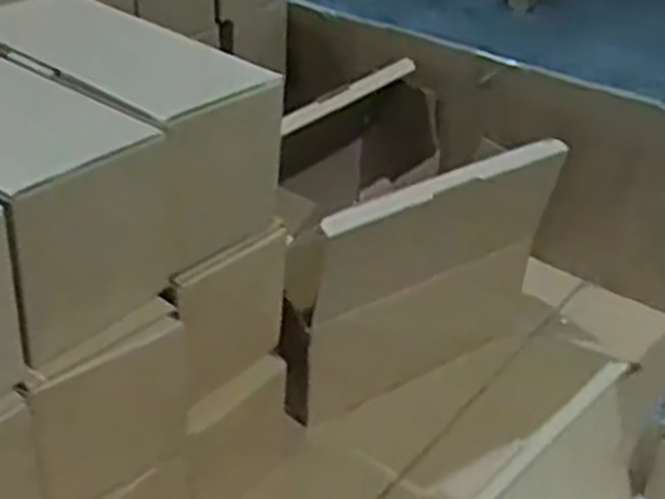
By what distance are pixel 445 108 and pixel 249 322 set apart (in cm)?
37.3

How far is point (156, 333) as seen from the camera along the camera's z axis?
457mm

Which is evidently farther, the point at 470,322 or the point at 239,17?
the point at 239,17

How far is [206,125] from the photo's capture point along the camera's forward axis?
450 millimetres

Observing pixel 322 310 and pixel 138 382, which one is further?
pixel 322 310

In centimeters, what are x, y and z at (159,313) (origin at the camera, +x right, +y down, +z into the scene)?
(-9.2, 3.4, 46.7)

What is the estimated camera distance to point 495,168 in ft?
2.063

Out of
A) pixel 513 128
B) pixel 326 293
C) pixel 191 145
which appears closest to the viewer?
pixel 191 145

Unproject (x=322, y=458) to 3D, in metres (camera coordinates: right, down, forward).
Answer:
(-0.008, 0.155, 0.660)

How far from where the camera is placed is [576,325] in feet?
2.542

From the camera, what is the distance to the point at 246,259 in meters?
0.528

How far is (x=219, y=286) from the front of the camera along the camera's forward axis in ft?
1.697

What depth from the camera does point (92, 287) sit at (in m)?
0.434

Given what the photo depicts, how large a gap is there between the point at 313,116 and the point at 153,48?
218mm

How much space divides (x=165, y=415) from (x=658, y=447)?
0.264m

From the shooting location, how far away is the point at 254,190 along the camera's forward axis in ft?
1.675

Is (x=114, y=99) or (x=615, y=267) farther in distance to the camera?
(x=615, y=267)

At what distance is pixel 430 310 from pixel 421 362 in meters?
0.048

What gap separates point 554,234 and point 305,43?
1.092ft

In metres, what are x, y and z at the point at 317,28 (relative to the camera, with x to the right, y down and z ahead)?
(-0.016, -0.231, 0.920)

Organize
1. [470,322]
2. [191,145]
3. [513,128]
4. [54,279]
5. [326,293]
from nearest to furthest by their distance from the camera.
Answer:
[54,279] < [191,145] < [326,293] < [470,322] < [513,128]

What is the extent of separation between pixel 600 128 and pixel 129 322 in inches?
18.23

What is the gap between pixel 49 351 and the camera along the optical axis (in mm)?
423
